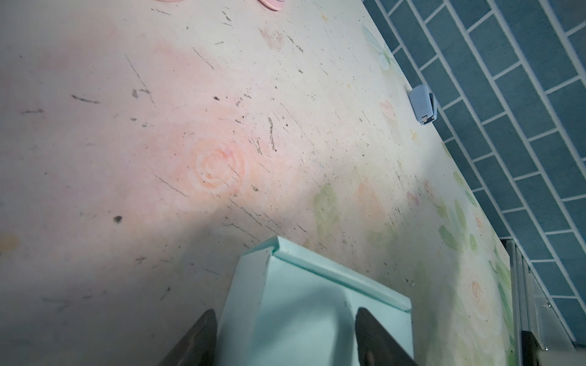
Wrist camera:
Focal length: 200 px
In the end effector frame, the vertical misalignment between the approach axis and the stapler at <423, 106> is 2.5 inches up.
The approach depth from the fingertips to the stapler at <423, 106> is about 12.8 inches.
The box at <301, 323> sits 0.6 inches from the gripper's fingertips.
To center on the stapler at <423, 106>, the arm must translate right.
